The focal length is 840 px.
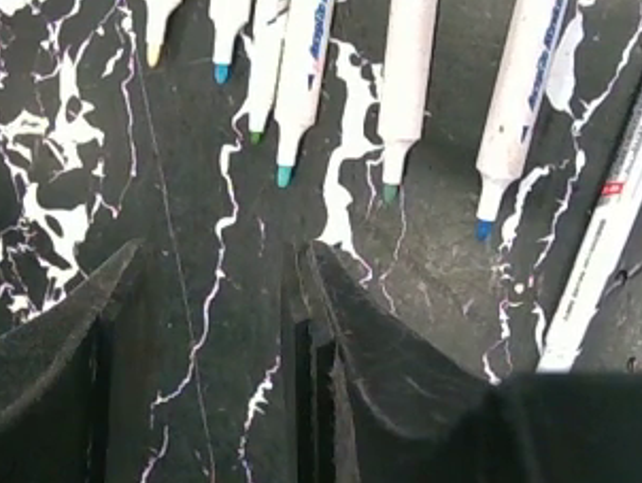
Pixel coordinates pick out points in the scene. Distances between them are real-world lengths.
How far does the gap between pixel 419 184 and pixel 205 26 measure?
0.083 metres

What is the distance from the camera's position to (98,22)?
26.7 cm

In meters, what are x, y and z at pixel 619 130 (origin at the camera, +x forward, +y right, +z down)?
(0.231, 0.081, -0.030)

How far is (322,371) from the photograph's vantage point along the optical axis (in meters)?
0.087

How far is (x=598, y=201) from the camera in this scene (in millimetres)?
236

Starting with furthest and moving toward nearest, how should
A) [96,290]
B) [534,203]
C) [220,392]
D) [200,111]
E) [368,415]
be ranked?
[220,392] → [200,111] → [534,203] → [96,290] → [368,415]

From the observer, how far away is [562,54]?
23.0cm

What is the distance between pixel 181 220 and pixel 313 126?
56mm

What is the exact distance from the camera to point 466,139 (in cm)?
24.3

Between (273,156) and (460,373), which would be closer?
(460,373)

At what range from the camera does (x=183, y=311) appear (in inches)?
11.21

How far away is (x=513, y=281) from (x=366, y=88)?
0.071 metres

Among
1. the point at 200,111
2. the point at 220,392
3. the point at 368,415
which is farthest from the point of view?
the point at 220,392

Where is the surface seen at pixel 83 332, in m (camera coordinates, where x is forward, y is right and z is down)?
(0.096, -0.027, 0.010)

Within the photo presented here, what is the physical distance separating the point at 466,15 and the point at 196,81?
8.7 centimetres

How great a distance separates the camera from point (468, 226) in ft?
0.817

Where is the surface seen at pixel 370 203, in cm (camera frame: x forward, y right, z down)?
(25.6, 1.5, -1.2)

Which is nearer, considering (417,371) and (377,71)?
(417,371)

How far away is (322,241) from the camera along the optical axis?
0.866 feet

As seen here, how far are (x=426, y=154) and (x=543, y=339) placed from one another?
63mm

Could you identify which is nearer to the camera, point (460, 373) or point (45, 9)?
point (460, 373)

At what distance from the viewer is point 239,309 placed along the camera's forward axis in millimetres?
278

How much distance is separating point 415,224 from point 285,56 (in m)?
0.063
